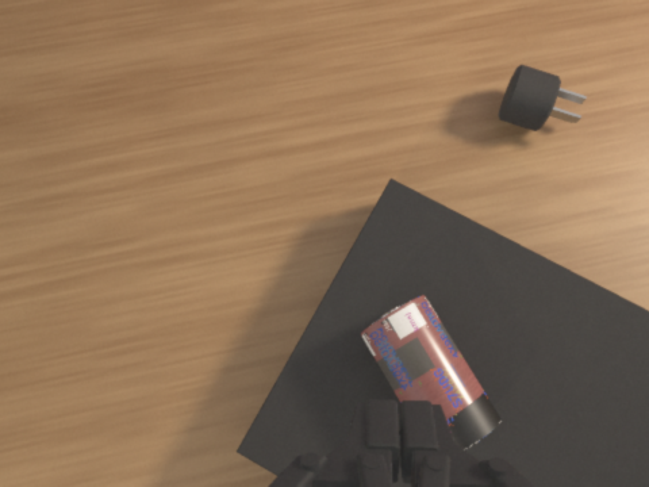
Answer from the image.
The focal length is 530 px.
depth check: the plug near (536, 99) vs the battery near (430, 369), which is farther
=> the plug
Where along the depth axis is the box near (518, 334), counting from the camera? In millimeters, please. No need to be exact.
=> around 245 mm
Ranking the spot at (195, 453) and the spot at (184, 37) by distance from the camera, which comes out farther?
=> the spot at (184, 37)
Need depth of the spot at (341, 213) from the camera. In millimeters, please. No need to be exact.
=> around 302 mm
So is the spot at (331, 46) further from the camera than 220 mm, would you say?
=> yes
Which would the camera see as farther away: the spot at (84, 330) or the spot at (166, 31)?
=> the spot at (166, 31)
please estimate depth for the spot at (614, 100)
In millimeters, please. No need to be exact.
=> around 311 mm
